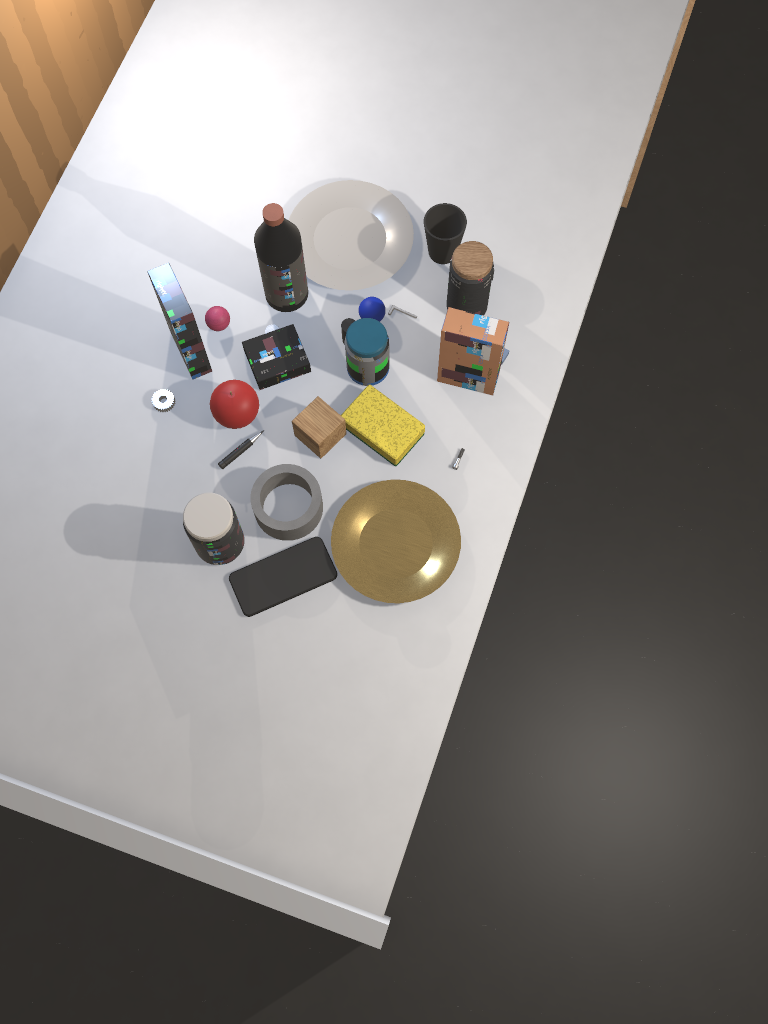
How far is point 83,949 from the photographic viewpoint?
2.158 meters

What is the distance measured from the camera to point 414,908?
2178mm

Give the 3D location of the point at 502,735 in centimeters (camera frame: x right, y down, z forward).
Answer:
(23.9, 45.1, 228.6)

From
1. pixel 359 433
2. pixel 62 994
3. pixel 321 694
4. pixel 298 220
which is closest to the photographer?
pixel 321 694

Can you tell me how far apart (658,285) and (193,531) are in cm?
150.4

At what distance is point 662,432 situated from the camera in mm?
2504

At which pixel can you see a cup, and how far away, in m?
(444, 227), 1.818 m

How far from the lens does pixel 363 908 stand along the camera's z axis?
150.7cm

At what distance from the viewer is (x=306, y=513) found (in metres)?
1.641

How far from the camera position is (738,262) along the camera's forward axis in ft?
8.682

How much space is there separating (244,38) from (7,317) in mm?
656

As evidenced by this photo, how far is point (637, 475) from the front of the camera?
2471mm

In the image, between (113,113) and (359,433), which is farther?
(113,113)

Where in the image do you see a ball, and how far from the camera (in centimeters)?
(372, 308), 176.0 centimeters

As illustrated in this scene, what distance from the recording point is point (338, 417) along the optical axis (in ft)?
5.520

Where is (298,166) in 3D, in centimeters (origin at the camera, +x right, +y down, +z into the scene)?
(-14.3, -57.9, 189.8)

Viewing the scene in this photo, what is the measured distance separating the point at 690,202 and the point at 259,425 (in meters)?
1.463

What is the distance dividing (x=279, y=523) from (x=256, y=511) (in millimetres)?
39

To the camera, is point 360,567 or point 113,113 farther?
point 113,113
